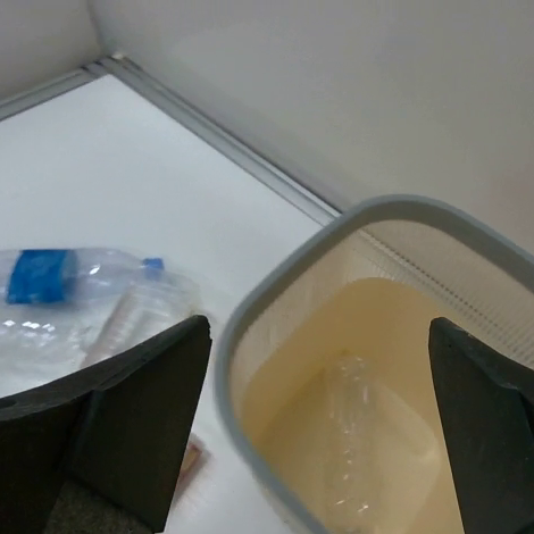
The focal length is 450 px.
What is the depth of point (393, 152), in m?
0.596
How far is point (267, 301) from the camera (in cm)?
30.5
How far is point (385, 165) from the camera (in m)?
0.618
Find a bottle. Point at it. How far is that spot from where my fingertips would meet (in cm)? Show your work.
Where the fingertips would meet: at (317, 326), depth ≈ 14.9 cm
Bottle: at (15, 277), depth ≈ 54.0 cm
Forward = object depth - fingertip depth = 54.0 - 14.9 = 39.1 cm
Right of the fingertips ≈ -38.6 cm
Down from the fingertips ≈ -0.9 cm
Distance = sqrt(forward^2 + right^2 + down^2) = sqrt(39.1^2 + (-38.6)^2 + (-0.9)^2) = 55.0 cm
